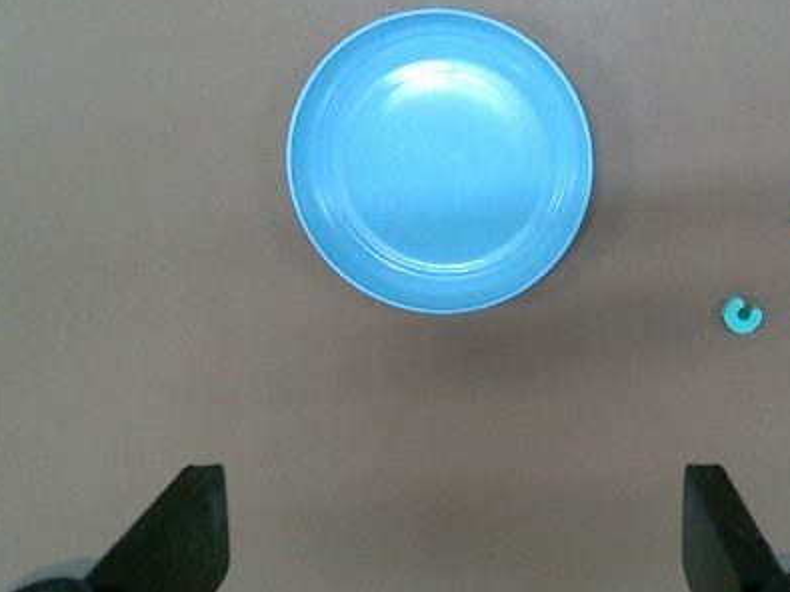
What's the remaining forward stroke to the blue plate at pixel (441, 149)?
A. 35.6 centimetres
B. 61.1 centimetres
A
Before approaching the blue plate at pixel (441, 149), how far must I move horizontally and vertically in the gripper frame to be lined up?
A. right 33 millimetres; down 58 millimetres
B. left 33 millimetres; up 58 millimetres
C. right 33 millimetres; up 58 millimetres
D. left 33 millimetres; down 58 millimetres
B
